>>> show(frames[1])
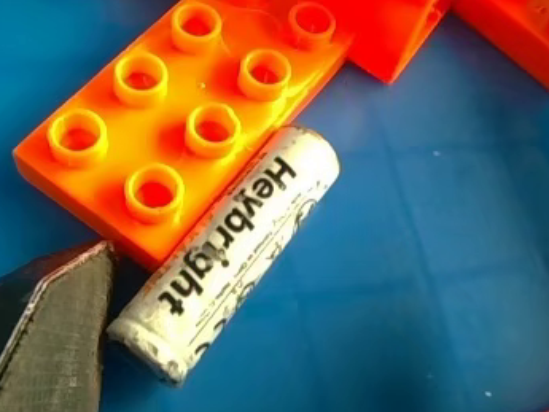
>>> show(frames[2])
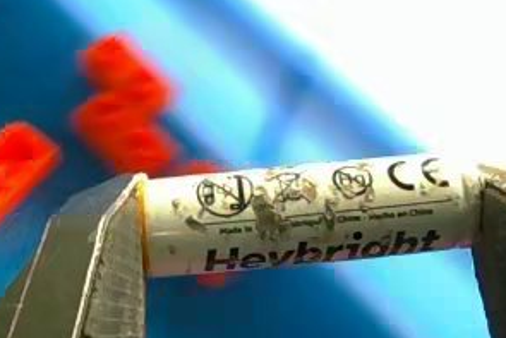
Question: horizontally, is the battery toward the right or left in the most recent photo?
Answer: right

